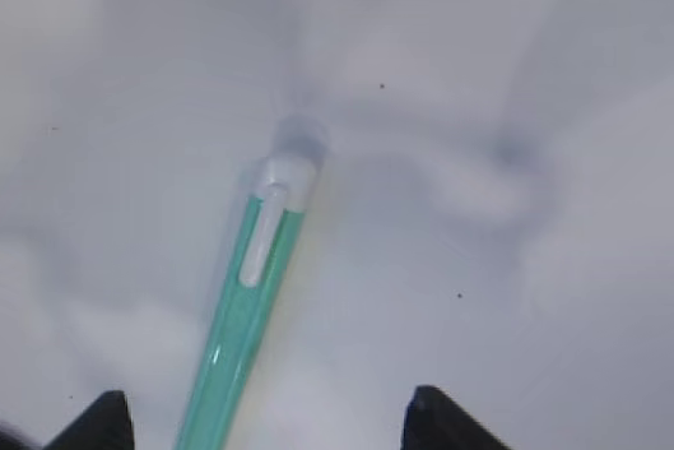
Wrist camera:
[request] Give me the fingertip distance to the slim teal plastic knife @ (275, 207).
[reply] About 0.059 metres.
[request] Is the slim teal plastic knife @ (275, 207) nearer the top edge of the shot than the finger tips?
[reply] Yes.
